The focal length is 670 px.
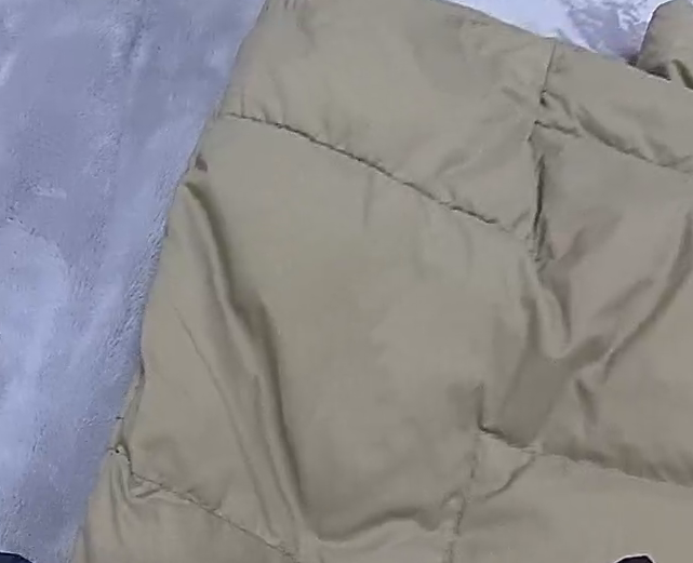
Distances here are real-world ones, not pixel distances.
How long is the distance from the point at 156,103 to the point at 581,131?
0.547 ft

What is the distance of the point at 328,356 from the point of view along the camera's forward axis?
0.18 meters

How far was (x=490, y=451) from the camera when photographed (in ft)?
0.62

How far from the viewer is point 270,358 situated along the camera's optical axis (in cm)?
18.1

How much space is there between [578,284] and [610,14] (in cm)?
25.3

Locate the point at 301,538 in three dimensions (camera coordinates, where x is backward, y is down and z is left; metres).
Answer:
(-0.176, 0.071, 0.012)

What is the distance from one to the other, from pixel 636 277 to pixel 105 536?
0.564ft

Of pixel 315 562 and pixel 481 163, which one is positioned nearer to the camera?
pixel 315 562

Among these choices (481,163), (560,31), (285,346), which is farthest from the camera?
(560,31)

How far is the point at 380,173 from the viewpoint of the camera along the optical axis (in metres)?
0.20

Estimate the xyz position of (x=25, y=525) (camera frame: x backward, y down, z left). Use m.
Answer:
(-0.183, 0.074, 0.100)

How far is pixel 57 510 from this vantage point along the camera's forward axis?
0.617 ft

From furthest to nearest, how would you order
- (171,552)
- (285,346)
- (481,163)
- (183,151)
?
1. (183,151)
2. (481,163)
3. (285,346)
4. (171,552)

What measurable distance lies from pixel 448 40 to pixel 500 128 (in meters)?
0.04

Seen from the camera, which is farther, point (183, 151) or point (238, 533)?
point (183, 151)

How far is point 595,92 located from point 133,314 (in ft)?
0.62

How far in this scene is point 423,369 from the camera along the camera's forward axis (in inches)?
7.38

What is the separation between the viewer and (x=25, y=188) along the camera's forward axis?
23.7 centimetres

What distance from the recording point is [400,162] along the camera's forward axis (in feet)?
0.67

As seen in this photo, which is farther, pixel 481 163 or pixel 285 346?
pixel 481 163

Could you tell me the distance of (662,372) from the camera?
0.19 m

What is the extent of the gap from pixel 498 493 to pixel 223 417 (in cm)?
8.1

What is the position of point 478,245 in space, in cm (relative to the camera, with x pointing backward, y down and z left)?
(-20.0, -1.1, -3.9)
